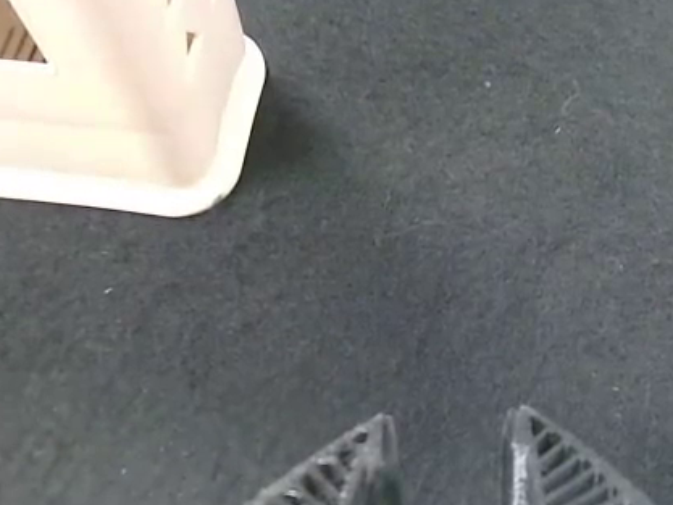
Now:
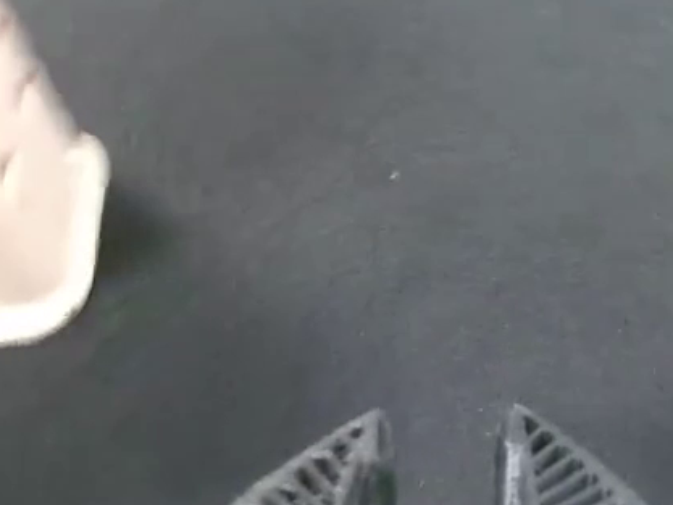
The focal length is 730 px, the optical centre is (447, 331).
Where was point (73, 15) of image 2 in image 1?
out of view
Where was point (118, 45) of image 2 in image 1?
out of view
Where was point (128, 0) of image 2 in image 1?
out of view
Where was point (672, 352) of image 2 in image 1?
out of view
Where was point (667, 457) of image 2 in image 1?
out of view
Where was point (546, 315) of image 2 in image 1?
out of view
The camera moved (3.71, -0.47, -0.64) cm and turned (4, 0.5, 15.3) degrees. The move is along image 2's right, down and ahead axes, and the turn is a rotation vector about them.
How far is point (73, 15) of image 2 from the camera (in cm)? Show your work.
In image 1: out of view, so can't triangulate
Estimated depth ≈ 28.5 cm
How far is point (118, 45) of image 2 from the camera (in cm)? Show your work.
In image 1: out of view, so can't triangulate
Estimated depth ≈ 27.6 cm
